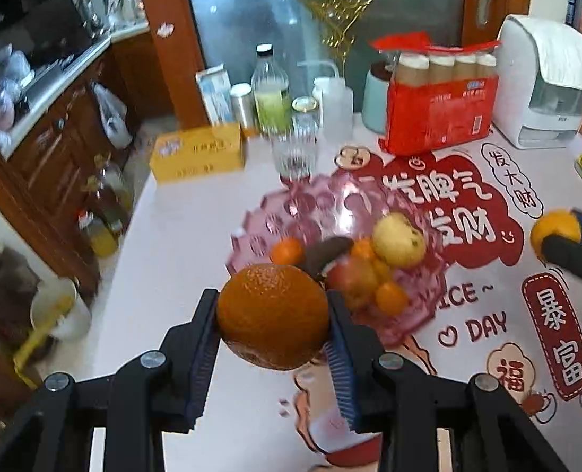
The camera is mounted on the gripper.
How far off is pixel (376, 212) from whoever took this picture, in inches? 18.6 in
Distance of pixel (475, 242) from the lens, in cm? 46.9 cm
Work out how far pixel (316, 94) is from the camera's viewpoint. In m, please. 0.633 m
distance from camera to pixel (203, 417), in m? 0.343 m
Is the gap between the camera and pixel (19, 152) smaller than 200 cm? Yes
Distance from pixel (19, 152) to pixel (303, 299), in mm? 1356 mm
